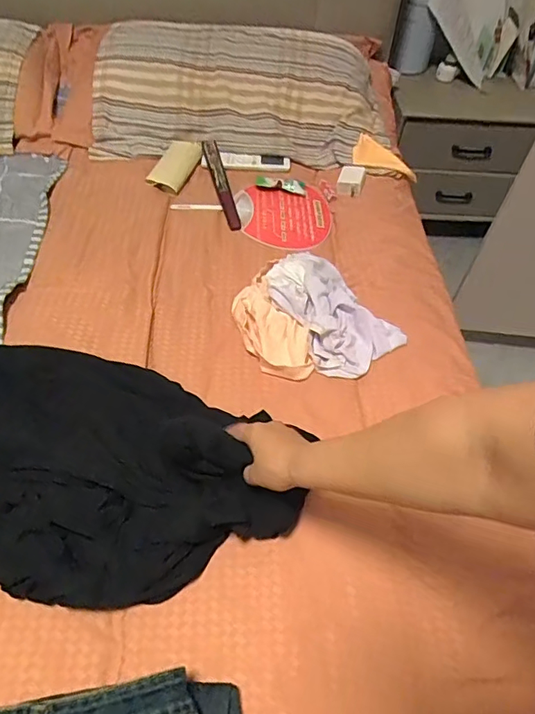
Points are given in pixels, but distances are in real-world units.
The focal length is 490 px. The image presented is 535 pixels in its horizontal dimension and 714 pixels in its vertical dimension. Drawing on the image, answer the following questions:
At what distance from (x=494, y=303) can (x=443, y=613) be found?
3.452 feet

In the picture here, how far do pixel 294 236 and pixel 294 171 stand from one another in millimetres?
228

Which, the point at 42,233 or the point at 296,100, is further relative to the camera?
the point at 296,100

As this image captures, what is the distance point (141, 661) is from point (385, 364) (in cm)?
51.5

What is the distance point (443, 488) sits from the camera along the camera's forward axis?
0.355 m

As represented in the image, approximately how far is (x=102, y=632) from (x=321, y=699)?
24.2 cm

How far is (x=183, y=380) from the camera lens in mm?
739

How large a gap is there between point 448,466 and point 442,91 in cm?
164.0

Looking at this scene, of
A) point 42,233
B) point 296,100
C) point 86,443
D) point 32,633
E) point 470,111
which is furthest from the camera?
point 470,111

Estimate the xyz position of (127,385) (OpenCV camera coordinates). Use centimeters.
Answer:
(-20.6, 4.2, 72.7)

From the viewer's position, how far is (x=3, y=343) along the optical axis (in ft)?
2.460

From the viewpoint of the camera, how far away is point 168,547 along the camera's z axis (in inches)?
21.46

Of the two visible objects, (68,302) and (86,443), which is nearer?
(86,443)

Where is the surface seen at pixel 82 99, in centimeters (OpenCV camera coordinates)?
(-46.1, -64.2, 123.3)

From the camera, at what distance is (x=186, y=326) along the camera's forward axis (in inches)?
32.34

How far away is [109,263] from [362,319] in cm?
47.0

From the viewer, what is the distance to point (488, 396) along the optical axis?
0.341m

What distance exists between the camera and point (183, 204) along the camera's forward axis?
102.9cm

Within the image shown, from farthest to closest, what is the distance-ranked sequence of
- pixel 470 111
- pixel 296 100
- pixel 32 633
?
1. pixel 470 111
2. pixel 296 100
3. pixel 32 633

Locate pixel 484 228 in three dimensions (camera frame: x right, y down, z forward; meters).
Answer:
(0.779, -0.462, 1.776)

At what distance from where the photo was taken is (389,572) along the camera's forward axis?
589 mm

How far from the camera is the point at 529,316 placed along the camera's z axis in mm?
1412

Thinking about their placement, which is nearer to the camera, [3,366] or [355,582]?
[355,582]
